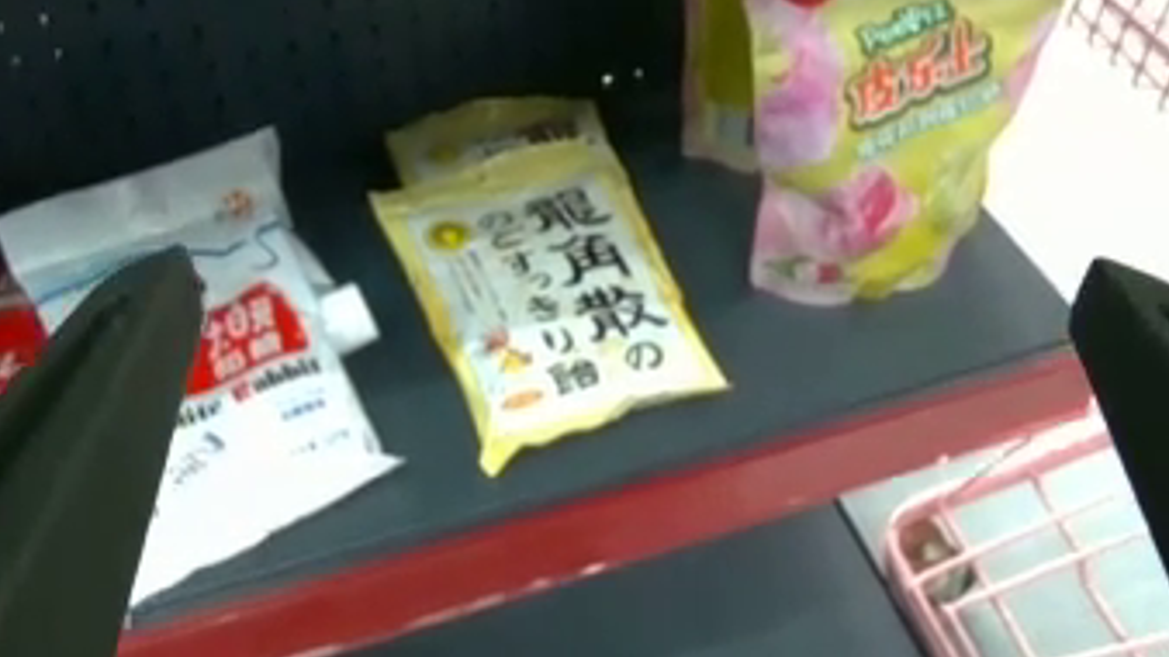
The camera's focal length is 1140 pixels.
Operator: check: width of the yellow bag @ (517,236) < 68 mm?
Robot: No.
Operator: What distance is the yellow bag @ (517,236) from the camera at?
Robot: Roughly 61.5 cm.
